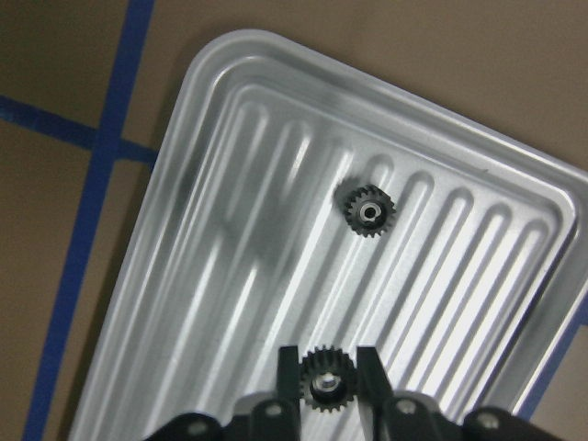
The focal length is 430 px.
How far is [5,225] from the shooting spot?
19.1 cm

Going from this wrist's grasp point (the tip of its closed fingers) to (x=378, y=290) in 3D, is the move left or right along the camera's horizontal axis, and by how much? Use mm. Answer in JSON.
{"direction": "right", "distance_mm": 27}

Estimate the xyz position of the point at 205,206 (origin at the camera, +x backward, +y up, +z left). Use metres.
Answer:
(-0.191, 0.006, 0.040)

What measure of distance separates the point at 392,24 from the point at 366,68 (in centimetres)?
2.0

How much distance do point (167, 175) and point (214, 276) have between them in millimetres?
51

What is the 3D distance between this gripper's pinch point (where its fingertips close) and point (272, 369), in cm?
5.8

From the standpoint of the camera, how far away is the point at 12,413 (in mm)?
213

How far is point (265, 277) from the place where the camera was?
19.9 centimetres

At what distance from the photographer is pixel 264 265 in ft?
0.650

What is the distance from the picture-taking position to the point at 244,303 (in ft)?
0.663

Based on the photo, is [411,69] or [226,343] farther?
[226,343]

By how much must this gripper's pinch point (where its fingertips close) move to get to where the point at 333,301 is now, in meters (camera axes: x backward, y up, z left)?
(-0.043, 0.019, -0.006)

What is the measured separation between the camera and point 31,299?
0.200 metres

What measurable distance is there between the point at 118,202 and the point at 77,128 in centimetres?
3.5

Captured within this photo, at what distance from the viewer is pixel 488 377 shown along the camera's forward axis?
0.216 metres

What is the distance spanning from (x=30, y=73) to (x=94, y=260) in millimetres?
84

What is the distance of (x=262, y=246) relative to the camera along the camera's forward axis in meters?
0.196

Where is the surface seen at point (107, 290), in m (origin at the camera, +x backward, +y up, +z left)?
(-0.200, -0.033, 0.088)

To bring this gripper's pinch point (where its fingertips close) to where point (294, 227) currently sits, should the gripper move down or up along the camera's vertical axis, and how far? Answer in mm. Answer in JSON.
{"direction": "up", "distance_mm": 55}

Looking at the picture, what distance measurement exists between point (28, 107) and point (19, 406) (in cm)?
14.7

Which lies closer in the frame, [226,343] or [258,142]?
[258,142]

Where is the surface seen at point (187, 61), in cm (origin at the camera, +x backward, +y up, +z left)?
(-17.8, 6.7, 4.5)

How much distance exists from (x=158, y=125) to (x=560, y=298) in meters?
0.203

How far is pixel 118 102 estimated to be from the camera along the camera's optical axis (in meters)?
0.181
